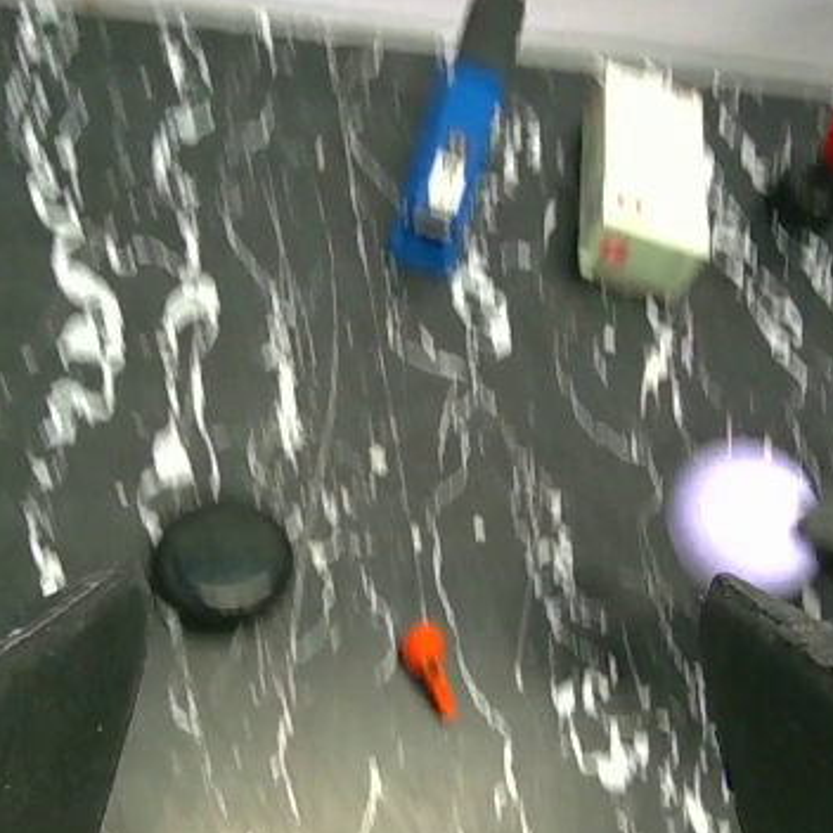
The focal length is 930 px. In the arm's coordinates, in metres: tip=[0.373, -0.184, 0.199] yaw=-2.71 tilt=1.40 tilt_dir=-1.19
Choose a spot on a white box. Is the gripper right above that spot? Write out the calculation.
White box: pixel (644, 171)
Spot straight below the gripper: (260, 798)
Gap right in the picture: about 0.149 m
Gap up in the picture: about 0.290 m
Picture right, in the arm's axes = (cos(yaw), sin(yaw)) = (cos(-2.71), sin(-2.71)) = (-0.908, -0.418)
Picture up, in the arm's axes = (-sin(yaw), cos(yaw)) = (0.418, -0.908)
Move = gap right * picture right + gap up * picture up = 0.149 * (-0.908, -0.418) + 0.290 * (0.418, -0.908) = (-0.014, -0.326) m
Target = tip + move = (0.373, -0.184) + (-0.014, -0.326) = (0.359, -0.510) m
Distance to move = sqrt((-0.014)^2 + (-0.326)^2) = 0.326 m
Lined up (within 0.02 m)? 0.326 >= 0.02, so no
